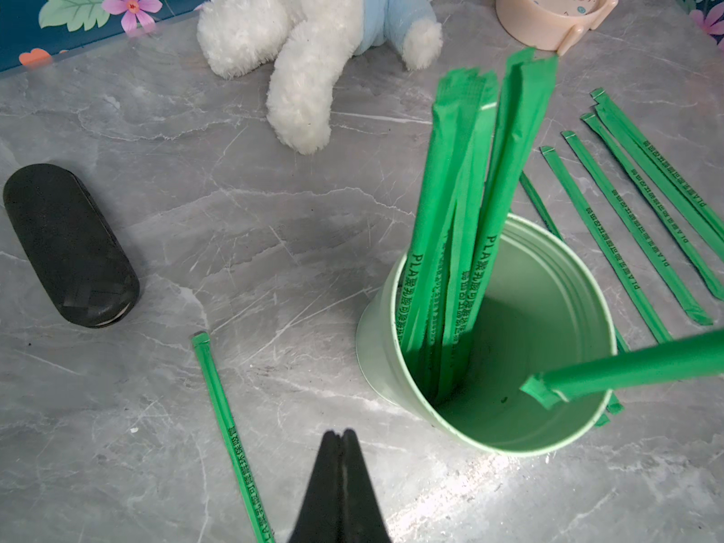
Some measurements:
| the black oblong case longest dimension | 16.7 cm |
